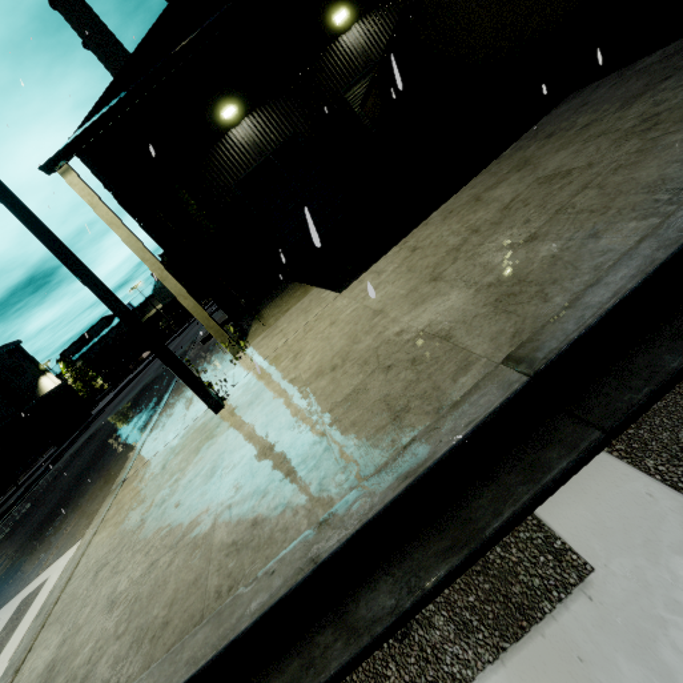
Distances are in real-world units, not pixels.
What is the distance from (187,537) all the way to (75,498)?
935 cm

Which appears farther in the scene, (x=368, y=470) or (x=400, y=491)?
(x=368, y=470)

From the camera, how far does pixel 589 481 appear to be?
2050mm

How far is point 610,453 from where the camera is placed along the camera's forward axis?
2088 millimetres

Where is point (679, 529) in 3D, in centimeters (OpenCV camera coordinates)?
(127, 71, 166)

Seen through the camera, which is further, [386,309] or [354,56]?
[354,56]

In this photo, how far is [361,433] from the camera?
3233 mm

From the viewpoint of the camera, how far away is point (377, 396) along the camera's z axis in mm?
3534

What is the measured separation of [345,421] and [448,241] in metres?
3.18

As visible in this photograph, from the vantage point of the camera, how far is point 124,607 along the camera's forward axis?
11.8 feet

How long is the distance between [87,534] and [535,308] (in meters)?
6.72

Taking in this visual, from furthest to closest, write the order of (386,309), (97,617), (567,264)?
(386,309), (97,617), (567,264)

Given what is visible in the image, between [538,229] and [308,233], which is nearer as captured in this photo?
[538,229]

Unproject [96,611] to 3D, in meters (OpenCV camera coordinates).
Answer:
(-2.27, 2.49, 3.90)

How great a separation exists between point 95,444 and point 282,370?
53.9 feet

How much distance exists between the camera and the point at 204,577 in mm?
3116

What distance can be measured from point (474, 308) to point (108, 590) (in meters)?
4.35

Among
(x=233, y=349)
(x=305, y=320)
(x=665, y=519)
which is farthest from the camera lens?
(x=233, y=349)

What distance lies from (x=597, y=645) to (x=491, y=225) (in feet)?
14.0

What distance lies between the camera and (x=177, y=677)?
7.92ft

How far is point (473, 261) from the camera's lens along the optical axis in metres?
4.47

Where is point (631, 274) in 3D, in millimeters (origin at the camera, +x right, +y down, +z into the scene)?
(1688, -390, 2537)

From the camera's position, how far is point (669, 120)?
156 inches
